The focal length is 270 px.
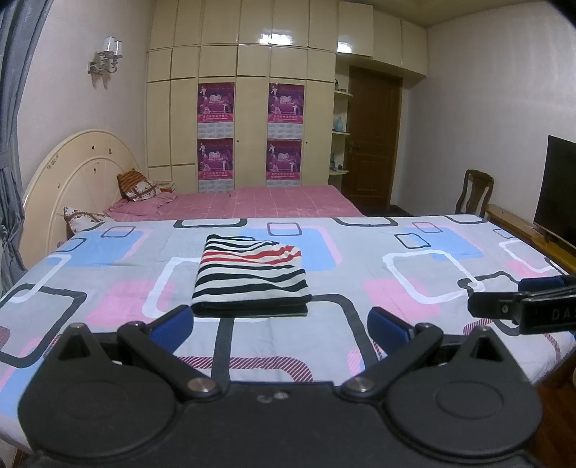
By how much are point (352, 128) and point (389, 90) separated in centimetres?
84.7

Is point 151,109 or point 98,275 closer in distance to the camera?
point 98,275

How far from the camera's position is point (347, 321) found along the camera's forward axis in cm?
46.2

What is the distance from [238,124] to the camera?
2.625m

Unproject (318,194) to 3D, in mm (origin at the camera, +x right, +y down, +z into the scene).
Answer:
(296, -413, 2198)

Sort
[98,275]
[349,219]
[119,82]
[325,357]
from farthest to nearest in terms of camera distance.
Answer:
[119,82]
[349,219]
[98,275]
[325,357]

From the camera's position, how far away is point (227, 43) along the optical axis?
86.23 inches

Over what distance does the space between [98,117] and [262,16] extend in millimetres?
2003

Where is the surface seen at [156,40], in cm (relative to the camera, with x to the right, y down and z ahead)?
(-135.2, -218.4, 198.7)

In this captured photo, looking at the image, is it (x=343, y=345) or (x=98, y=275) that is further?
(x=98, y=275)

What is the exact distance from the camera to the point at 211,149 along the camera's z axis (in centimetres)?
268.8

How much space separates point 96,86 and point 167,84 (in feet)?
3.625

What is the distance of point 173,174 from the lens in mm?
2715

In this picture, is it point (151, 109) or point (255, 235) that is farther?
point (151, 109)

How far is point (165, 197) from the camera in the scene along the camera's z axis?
216.1cm

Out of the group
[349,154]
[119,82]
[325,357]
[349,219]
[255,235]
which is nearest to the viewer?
[325,357]

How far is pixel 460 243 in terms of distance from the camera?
80.1cm

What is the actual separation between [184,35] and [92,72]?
1.334 metres

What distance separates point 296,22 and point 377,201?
2720 millimetres

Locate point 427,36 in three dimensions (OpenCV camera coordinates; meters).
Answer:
(1.902, -2.723, 2.307)

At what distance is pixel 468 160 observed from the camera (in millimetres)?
2243

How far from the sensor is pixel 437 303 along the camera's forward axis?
0.505 meters

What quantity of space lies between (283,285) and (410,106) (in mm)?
3760
